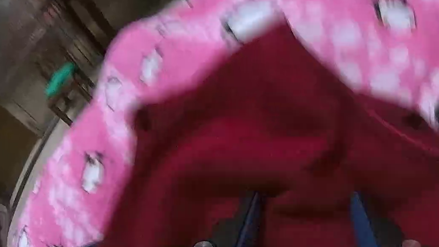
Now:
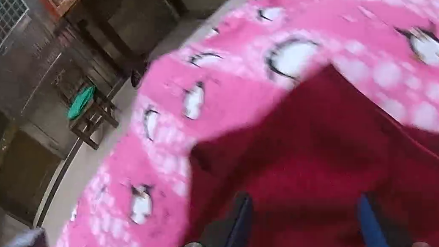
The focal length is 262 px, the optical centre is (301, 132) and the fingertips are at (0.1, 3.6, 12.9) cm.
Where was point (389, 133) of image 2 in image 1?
[343, 100]
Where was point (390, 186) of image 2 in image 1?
[343, 157]
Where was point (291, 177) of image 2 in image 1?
[233, 139]
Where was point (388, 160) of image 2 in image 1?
[341, 128]
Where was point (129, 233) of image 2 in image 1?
[80, 202]
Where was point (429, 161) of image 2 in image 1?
[389, 135]
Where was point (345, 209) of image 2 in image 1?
[292, 178]
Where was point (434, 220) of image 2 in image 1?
[391, 198]
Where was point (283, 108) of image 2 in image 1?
[228, 66]
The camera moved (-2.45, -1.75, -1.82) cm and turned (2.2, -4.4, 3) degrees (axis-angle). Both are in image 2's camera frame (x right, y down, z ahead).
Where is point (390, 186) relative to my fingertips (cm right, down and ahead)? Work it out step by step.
In image 1: (343, 157)
Lens distortion: too large to triangulate
Estimated depth ≈ 13.8 cm
Right of the camera ≈ 5.0 cm
Down from the camera ≈ 3.0 cm
From the fingertips = (right, down, depth) − fingertips = (5.0, 3.0, 13.8) − (0.1, 3.6, 12.9) = (4.9, -0.6, 0.9) cm
If I closed now, would that point be between the fingertips? maybe
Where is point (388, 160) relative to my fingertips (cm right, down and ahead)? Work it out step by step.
In image 1: (341, 128)
Lens distortion: too large to triangulate
Estimated depth ≈ 14.3 cm
Right of the camera ≈ 4.9 cm
Down from the camera ≈ 1.6 cm
From the fingertips = (right, down, depth) − fingertips = (4.9, 1.6, 14.3) − (0.1, 3.6, 12.9) = (4.8, -2.0, 1.4) cm
If I closed now, would that point be between the fingertips? no
